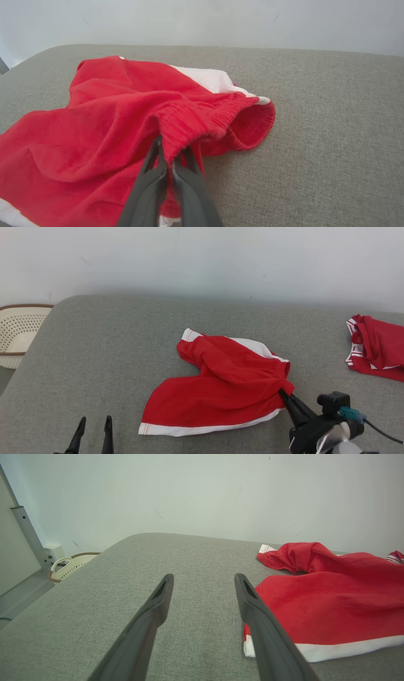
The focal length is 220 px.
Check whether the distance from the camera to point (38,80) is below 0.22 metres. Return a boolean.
false
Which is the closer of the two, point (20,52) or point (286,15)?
point (286,15)
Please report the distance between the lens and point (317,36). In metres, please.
0.465 metres
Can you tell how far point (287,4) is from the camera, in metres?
0.442 metres
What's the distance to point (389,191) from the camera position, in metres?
0.168 metres
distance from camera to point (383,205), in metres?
0.161 metres
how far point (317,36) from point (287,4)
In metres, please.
0.091 metres
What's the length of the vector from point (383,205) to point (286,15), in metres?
0.398 metres
